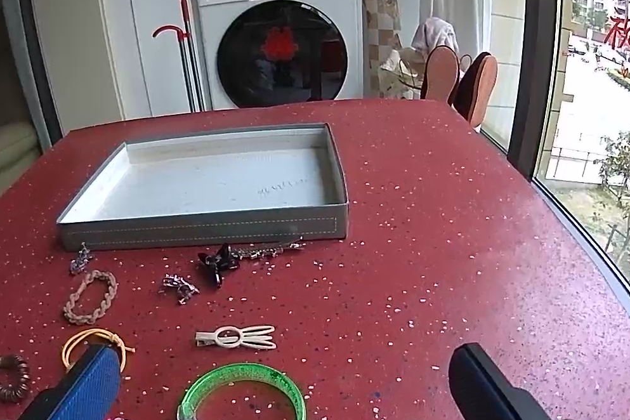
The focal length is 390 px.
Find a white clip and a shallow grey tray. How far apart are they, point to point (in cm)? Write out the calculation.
White clip: pixel (236, 338), depth ≈ 26.7 cm
Shallow grey tray: pixel (203, 231), depth ≈ 35.0 cm
Gap in the image plane ≈ 8.5 cm
Depth gap = 35.0 − 26.7 = 8.3 cm
Straight-line distance = √(gap in the image plane² + depth gap²) = √(8.5² + 8.3²) = 11.9 cm
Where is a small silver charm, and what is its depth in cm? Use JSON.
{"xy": [80, 259], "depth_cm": 35.0}
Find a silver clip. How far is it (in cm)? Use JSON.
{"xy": [179, 287], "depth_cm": 30.9}
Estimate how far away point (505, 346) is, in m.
0.238
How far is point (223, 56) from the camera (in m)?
1.365
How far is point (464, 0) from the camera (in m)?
1.030
